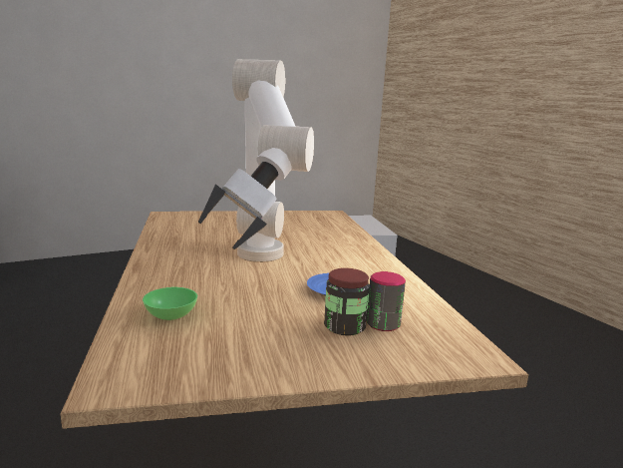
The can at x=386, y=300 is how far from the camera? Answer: Approximately 98.0 cm.
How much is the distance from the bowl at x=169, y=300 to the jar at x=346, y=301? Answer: ~40.4 cm
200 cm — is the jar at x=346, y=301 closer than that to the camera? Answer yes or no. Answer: Yes.
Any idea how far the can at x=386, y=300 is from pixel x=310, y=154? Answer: Roughly 41.5 cm in a straight line.
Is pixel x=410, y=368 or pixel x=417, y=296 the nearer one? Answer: Pixel x=410, y=368 is nearer the lens.
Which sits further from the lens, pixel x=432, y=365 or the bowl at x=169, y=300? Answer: Looks like the bowl at x=169, y=300.
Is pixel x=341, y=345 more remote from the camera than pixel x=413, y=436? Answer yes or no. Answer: No.
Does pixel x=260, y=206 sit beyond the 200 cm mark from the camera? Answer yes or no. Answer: No.
